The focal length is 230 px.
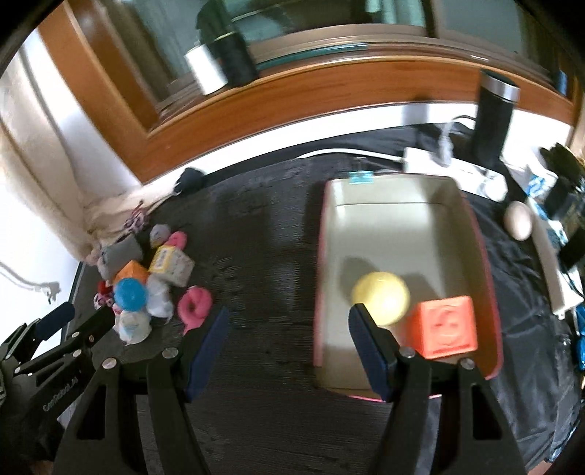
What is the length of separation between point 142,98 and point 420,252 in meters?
0.601

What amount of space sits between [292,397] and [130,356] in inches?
11.36

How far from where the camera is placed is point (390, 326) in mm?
212

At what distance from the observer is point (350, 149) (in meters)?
0.378

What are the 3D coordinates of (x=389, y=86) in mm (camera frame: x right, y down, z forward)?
(198, -316, 317)

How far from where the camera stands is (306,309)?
0.253 m

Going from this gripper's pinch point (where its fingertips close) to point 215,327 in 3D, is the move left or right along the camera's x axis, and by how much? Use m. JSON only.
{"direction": "left", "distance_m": 0.035}

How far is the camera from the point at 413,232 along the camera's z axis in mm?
258

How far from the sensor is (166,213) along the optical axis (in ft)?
1.455

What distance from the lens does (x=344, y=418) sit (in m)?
0.175

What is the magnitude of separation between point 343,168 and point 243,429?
408 millimetres

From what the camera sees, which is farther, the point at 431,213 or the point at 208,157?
the point at 208,157

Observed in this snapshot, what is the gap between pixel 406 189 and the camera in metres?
0.264

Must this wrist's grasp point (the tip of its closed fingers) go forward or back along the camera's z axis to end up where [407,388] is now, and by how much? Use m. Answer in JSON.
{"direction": "back", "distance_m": 0.075}

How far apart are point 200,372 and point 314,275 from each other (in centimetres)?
21.1

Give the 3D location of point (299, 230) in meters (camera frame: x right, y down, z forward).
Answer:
(0.017, -0.027, 0.315)

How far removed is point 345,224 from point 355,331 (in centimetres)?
21.1

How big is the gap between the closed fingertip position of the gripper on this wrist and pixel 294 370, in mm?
130

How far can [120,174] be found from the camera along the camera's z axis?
43.6 centimetres

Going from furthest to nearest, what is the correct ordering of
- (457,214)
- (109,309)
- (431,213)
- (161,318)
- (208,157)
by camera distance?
(208,157), (161,318), (431,213), (457,214), (109,309)

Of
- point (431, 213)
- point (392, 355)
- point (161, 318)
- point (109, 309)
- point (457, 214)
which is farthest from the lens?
point (161, 318)

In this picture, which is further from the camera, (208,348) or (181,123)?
(181,123)

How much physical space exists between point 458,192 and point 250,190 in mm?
331

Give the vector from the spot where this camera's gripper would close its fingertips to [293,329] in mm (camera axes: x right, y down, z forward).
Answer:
(5, 55, 115)

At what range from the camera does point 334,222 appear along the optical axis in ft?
0.953

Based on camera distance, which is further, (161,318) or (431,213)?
(161,318)

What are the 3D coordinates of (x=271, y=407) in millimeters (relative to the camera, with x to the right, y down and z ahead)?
(-18, 174, 201)
